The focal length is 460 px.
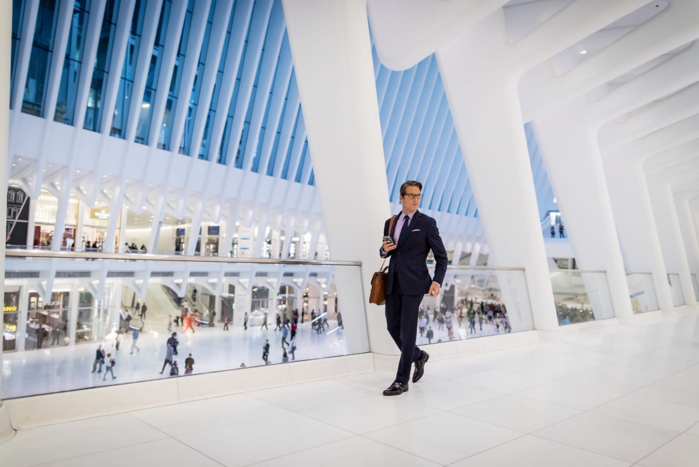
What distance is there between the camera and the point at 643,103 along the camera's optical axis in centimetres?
1052

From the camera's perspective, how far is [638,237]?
1470 cm

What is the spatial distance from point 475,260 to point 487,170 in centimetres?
3176

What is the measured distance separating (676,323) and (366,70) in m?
10.9

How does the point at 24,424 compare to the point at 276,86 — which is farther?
the point at 276,86

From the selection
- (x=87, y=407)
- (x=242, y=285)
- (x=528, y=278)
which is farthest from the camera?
(x=528, y=278)

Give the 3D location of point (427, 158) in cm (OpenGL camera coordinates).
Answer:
(550, 525, -3197)

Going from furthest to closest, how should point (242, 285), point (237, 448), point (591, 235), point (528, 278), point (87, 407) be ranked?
point (591, 235) > point (528, 278) > point (242, 285) > point (87, 407) > point (237, 448)

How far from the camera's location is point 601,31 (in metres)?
10.7

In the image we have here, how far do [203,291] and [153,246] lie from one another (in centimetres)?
1718

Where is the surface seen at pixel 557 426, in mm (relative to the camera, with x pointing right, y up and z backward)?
(1341, -1244, -2932)

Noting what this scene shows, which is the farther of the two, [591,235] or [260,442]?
[591,235]

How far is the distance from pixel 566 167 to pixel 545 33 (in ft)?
16.7

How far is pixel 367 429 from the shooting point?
9.42 ft

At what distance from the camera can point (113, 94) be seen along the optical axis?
58.3ft

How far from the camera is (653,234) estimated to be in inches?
572

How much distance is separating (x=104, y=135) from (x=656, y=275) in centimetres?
2041

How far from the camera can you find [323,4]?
17.7 feet

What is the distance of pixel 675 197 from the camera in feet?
71.4

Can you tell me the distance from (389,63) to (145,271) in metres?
5.40

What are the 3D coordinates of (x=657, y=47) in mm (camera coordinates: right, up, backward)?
(5510, 3328, -8148)

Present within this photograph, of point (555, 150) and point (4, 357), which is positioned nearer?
point (4, 357)

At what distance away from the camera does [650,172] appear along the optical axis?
17.1 m
